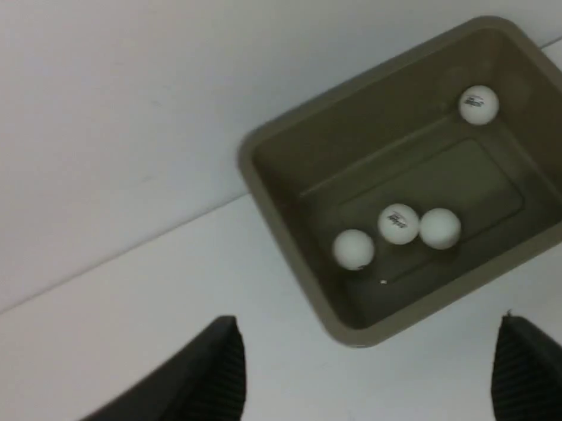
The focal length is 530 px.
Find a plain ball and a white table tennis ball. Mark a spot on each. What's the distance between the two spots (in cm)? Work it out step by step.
Plain ball: pixel (352, 244), depth ≈ 52.1 cm
White table tennis ball: pixel (479, 99), depth ≈ 56.5 cm
Difference across the image ≈ 20.0 cm
Depth difference = 56.5 - 52.1 = 4.4 cm
Total distance = sqrt(difference across the image^2 + depth difference^2) = sqrt(20.0^2 + 4.4^2) = 20.5 cm
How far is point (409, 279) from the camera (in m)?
0.534
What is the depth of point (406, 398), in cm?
49.3
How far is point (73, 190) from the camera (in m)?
0.472
